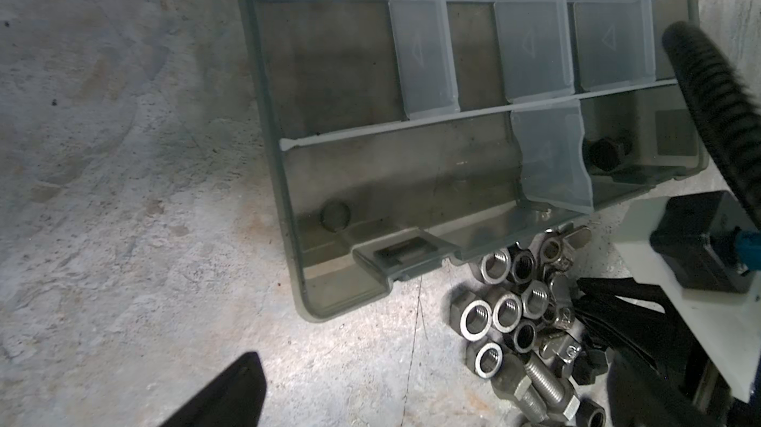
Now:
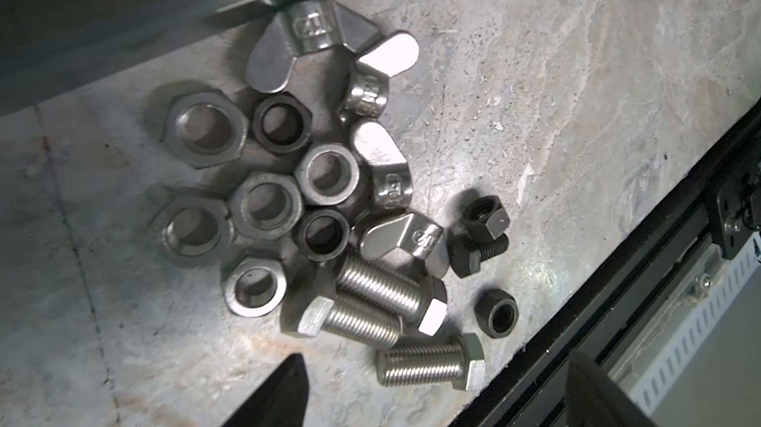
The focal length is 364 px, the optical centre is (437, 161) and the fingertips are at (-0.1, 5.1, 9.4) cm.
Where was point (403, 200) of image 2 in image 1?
[566, 326]
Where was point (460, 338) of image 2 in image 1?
out of view
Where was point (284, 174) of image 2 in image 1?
[517, 296]
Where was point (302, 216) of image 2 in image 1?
[519, 322]
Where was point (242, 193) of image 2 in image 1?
[499, 304]
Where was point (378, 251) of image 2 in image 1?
[550, 355]
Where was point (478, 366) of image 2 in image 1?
out of view
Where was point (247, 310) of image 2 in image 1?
[481, 372]
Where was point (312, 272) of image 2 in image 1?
[512, 361]
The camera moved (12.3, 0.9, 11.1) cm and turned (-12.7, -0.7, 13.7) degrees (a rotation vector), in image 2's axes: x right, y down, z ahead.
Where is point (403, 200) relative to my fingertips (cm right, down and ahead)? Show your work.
Same point in image 1: (566, 326)
Lens distortion: small
With the camera's turn undone = (566, 326) rotated by (12.7, 0.7, -13.7) degrees = (587, 205)
Shift in x = 587 - 403 = 184 px
Pixels from centre = 587 - 437 = 150 px
Depth = (focal length · move right - pixels from centre · move ahead) / shift = (364 · 12.3 - 150 · 11.1) / 184 = (4477.2 - 1665) / 184 = 2812.2 / 184 = 15.3 cm
Right of the camera = (x - centre x) · depth / focal length = (403 - 437) · 15.3 / 364 = -1.4 cm
Down from the camera = (y - centre y) · depth / focal length = (200 - 161) · 15.3 / 364 = 1.6 cm
Offset = (right, down, depth) - fingertips = (-1.4, 1.6, 15.3) - (-0.1, 5.1, 9.4) = (-1.3, -3.5, 5.9) cm
Between the fingers? no
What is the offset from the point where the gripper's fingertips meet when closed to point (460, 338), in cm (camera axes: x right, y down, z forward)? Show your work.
Same point in image 1: out of view, so can't triangulate
Estimated depth ≈ 18.1 cm
Right of the camera ≈ 1.2 cm
Down from the camera ≈ 8.2 cm
Offset = (right, down, depth) - fingertips = (1.2, 8.2, 18.1) - (-0.1, 5.1, 9.4) = (1.3, 3.1, 8.7) cm
Between the fingers? no
